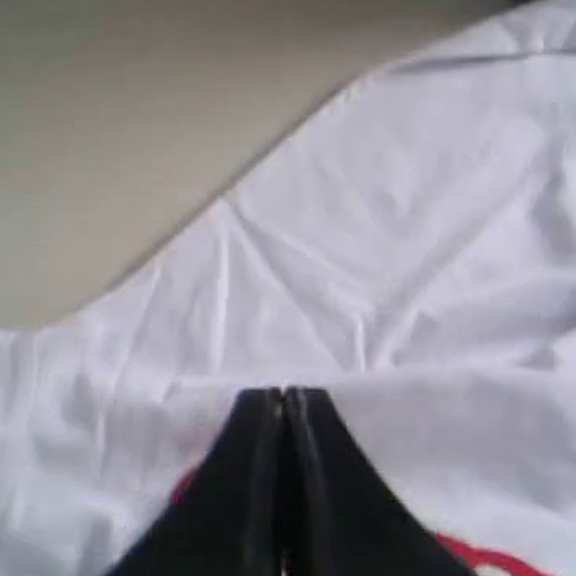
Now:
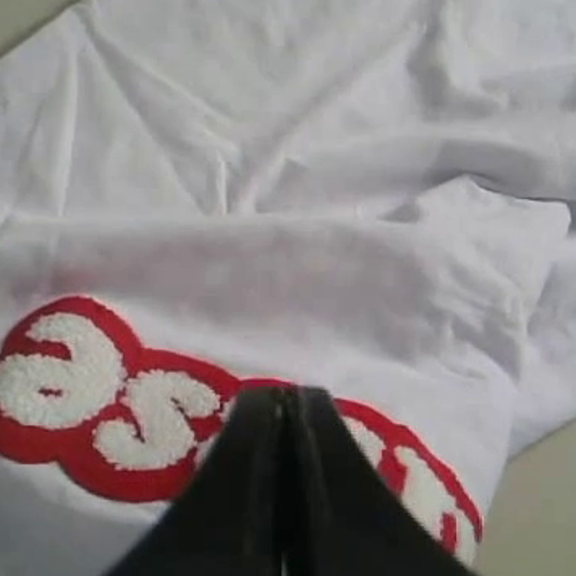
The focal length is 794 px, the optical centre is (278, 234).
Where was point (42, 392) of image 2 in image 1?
hidden
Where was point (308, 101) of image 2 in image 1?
[435, 257]
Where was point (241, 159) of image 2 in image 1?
[377, 316]
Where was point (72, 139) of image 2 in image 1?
[225, 309]
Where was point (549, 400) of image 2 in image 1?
out of view
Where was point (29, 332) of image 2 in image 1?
hidden
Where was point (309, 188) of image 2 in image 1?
[443, 339]
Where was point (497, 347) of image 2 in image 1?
out of view
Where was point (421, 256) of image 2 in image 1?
[560, 402]
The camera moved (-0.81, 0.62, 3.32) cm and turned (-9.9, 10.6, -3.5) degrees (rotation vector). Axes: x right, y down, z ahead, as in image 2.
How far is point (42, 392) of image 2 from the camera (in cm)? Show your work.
Match in image 1: hidden, so can't triangulate
Depth by eye ≈ 26.8 cm
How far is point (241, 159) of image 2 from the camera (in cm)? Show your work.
Match in image 1: (377, 316)
Lens distortion: small
With the camera's turn undone = (377, 316) rotated by (9.9, -10.6, 3.5) degrees = (228, 179)
Disparity in y = 179 - 159 = 20 px
Pixels from centre = 179 - 234 = -55 px
Depth = (focal length · move down - pixels from centre · move ahead) / disparity = (794 · 0.62 - (-55) · 3.32) / 20 = (492.28 - (-182.6)) / 20 = 674.88 / 20 = 33.7 cm
